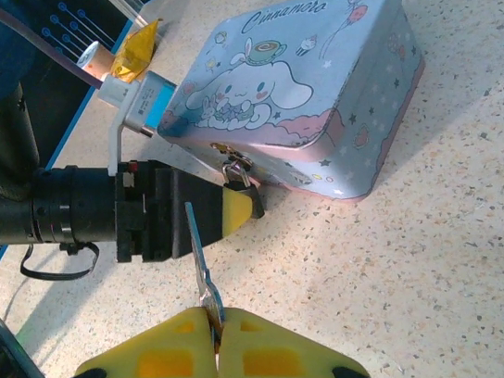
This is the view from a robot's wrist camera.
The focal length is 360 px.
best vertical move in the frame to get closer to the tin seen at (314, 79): up
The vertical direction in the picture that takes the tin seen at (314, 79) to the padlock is down.
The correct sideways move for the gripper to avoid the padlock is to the left.
